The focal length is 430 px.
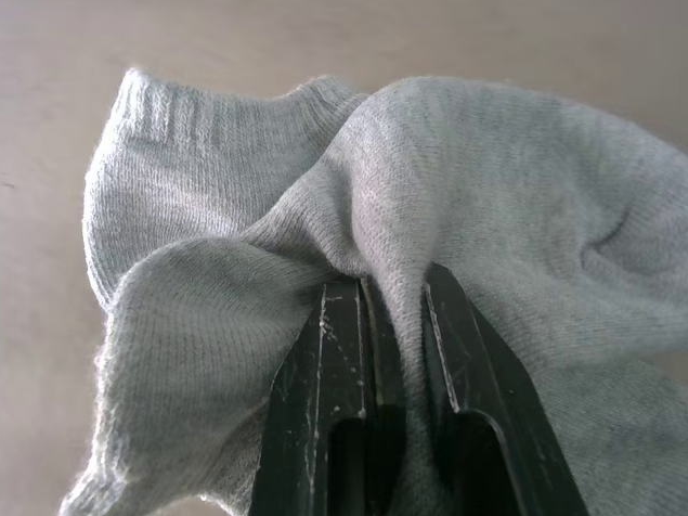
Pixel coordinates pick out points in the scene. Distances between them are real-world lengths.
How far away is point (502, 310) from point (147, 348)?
6.6cm

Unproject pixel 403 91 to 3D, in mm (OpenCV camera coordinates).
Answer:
(15, -41, 104)

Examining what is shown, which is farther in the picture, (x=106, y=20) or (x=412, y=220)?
(x=106, y=20)

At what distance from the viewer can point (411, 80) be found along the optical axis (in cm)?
10.6

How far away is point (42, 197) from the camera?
0.332 ft

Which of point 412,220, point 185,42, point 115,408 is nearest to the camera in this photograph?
point 115,408

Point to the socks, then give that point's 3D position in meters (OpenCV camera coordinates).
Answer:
(452, 205), at (0.025, -0.012, 0.097)

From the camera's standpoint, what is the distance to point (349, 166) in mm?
94

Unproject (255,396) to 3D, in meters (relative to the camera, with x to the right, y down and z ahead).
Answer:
(-0.015, 0.024, 0.074)

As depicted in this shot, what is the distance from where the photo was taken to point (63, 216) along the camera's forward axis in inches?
3.90

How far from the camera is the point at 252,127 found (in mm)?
111

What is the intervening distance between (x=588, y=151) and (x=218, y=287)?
94mm

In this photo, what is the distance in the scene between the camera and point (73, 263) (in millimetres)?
95

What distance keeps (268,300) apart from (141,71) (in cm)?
7.3

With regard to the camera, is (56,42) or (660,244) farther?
(56,42)

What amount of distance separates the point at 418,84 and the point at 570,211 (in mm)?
49

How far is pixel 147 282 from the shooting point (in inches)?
2.83

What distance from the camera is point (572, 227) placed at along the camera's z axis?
0.332 feet
